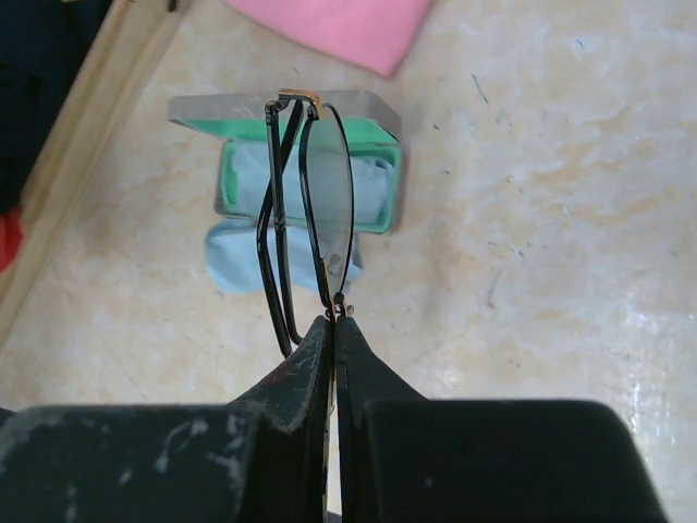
1. What's the distance to pixel (523,190) from the camera position?
About 288 mm.
2. What's the distance to pixel (232,318) from the camera position?
381 mm.
3. depth of pixel (368,256)
Somewhere near 331 mm.
